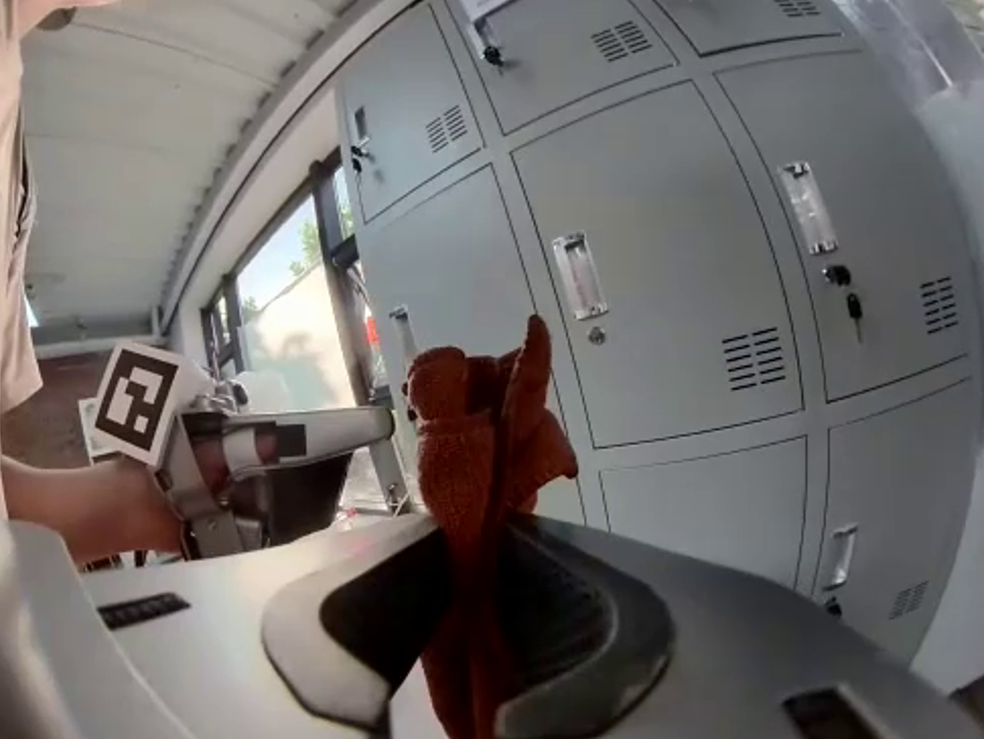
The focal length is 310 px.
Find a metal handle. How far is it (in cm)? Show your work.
Location: (579, 275)
Endpoints: (566, 234), (592, 318)
Size in pixels = sqrt((592 - 566)^2 + (318 - 234)^2) = 88 px
True size ≈ 11.2 cm
Depth = focal length * true size / size in pixels = 310 * 11.2 / 88 = 39.5 cm
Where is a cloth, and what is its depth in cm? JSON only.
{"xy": [494, 443], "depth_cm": 10.0}
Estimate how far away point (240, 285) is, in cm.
245.2
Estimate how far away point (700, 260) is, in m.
0.30
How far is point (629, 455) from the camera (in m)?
0.36
